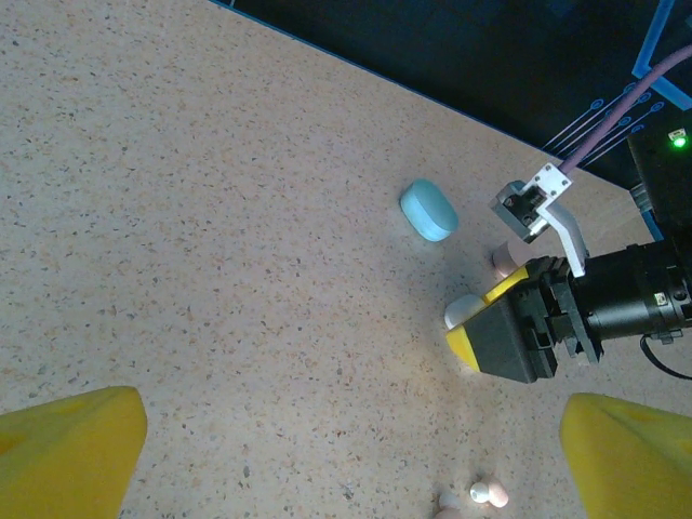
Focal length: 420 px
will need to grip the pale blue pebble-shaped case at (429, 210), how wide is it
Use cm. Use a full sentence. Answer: The width of the pale blue pebble-shaped case at (429, 210) is 5.7 centimeters.
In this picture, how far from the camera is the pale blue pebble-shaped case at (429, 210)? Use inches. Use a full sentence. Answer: The z-distance from the camera to the pale blue pebble-shaped case at (429, 210) is 14.8 inches.
